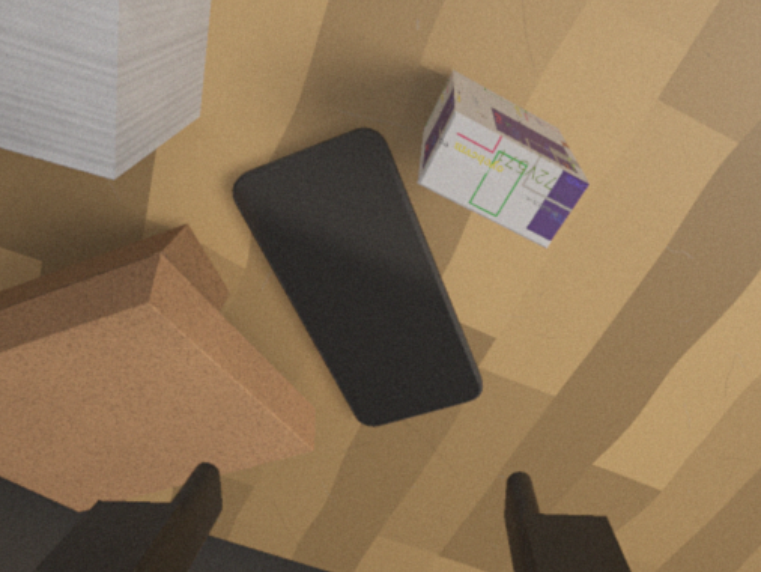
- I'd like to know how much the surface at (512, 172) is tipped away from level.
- About 0 deg
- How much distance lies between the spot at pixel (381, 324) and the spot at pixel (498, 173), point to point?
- About 12.3 cm
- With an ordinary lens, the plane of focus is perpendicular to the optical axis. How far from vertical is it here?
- About 61 deg
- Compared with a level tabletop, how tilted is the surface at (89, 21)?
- About 0 deg
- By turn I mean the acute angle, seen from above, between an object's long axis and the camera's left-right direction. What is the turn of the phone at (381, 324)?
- About 67 deg
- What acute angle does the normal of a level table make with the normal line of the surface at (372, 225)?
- About 0 deg
